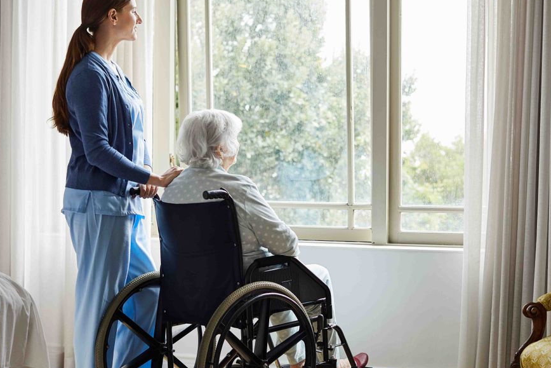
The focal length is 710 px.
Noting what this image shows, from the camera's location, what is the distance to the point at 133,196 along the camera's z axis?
2.82 metres

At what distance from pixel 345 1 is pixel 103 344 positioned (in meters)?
1.91

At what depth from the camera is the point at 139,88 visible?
3.51 meters

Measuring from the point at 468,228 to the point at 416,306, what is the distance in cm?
46

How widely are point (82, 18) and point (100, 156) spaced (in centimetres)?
59

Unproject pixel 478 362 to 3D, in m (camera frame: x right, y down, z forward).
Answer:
(0.86, 0.75, 2.97)

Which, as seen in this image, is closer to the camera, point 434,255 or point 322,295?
point 322,295

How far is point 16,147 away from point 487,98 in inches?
91.8

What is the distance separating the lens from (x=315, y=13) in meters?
3.48

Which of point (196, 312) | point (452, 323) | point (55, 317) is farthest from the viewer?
point (55, 317)

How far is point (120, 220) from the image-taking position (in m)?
2.78

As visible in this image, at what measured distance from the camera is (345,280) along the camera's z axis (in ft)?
10.9

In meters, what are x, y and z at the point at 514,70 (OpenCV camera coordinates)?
(1.00, -0.47, 2.92)

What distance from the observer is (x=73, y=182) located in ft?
9.12

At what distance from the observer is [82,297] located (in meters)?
2.79

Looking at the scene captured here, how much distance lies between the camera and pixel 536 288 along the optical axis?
284 centimetres

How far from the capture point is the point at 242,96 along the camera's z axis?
3622 millimetres

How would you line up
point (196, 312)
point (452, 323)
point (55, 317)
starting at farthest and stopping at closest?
point (55, 317) → point (452, 323) → point (196, 312)

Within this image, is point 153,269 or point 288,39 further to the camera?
point 288,39

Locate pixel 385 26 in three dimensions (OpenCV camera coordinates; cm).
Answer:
(51, -74, 333)

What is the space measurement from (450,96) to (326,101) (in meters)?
0.60

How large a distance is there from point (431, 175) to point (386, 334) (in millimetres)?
768

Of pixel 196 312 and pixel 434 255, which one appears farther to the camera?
pixel 434 255
